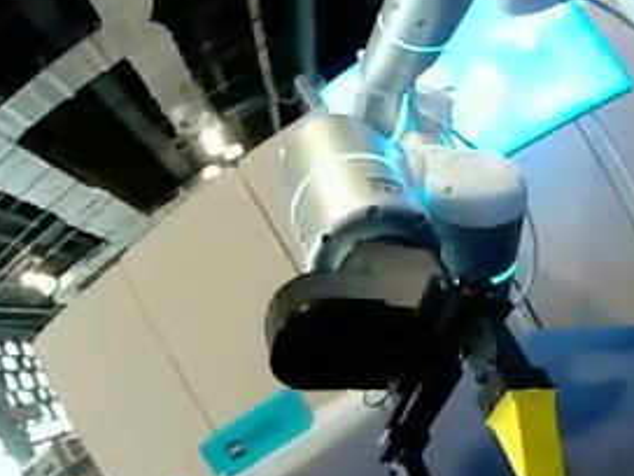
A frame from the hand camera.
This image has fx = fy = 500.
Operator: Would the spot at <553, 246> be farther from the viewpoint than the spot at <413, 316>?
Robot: yes
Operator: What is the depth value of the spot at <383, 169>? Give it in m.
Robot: 0.38 m
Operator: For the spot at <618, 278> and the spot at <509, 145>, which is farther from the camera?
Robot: the spot at <618, 278>
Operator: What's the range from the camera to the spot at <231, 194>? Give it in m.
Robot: 2.38 m
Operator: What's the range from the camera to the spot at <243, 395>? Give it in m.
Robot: 2.28 m
